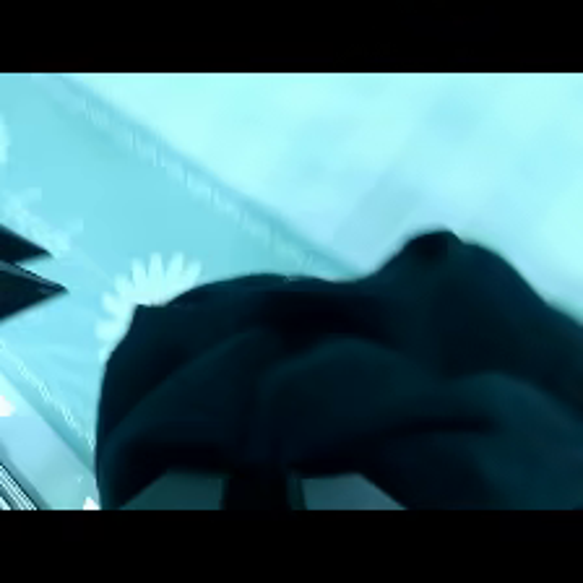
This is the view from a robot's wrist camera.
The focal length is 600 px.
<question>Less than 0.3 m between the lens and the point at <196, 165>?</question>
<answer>No.</answer>
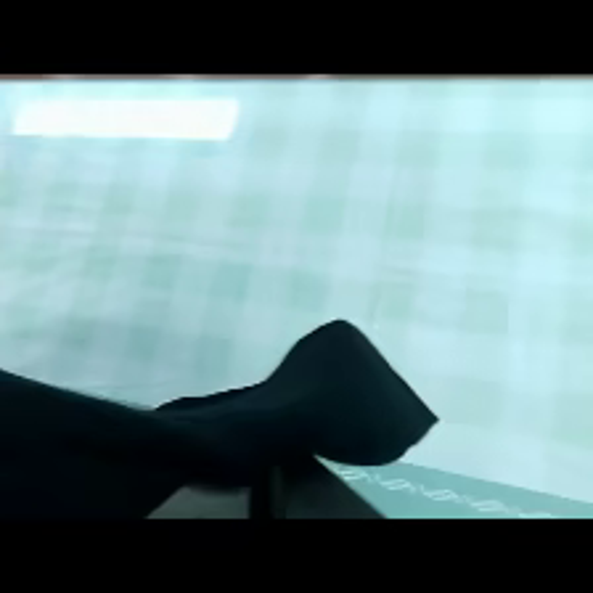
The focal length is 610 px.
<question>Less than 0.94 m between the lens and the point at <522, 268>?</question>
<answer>Yes.</answer>
